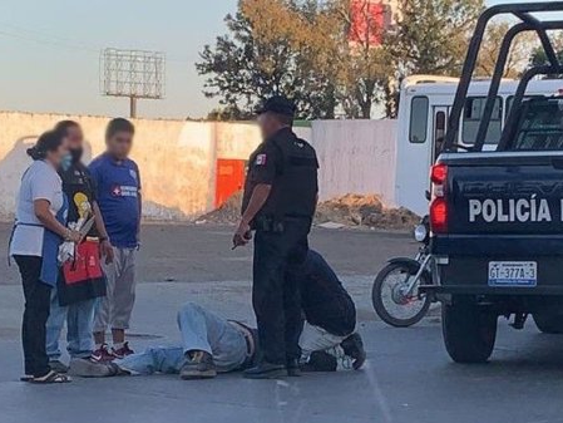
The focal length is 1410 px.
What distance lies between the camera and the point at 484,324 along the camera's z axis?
11023 mm

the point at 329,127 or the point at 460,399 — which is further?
the point at 329,127

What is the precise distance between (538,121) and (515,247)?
2.37 metres

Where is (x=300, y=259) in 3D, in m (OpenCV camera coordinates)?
(0.14, 0.34, 10.18)

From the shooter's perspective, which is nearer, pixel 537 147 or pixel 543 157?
pixel 543 157

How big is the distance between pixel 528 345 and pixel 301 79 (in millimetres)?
48051

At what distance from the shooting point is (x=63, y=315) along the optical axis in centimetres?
998

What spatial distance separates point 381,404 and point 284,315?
4.64 ft

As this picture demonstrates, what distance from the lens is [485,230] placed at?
9.90 meters

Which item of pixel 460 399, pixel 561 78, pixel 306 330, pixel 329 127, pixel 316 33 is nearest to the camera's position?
pixel 460 399

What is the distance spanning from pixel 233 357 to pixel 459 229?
1.87 metres

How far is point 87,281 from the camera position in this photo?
9.79m

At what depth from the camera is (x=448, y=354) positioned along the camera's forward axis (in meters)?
11.3

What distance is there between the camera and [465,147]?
11.6m

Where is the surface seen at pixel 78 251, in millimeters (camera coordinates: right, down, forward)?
(-1411, 279, 9786)

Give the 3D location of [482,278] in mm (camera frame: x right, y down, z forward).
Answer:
(1395, 462, 9833)

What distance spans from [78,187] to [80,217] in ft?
0.71

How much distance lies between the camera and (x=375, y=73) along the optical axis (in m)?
58.2

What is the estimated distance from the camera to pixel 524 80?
1227 cm

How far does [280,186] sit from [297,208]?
21 centimetres

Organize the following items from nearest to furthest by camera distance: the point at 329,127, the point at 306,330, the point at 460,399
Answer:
the point at 460,399 → the point at 306,330 → the point at 329,127

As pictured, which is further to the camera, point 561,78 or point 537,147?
point 561,78

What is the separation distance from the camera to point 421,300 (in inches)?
532
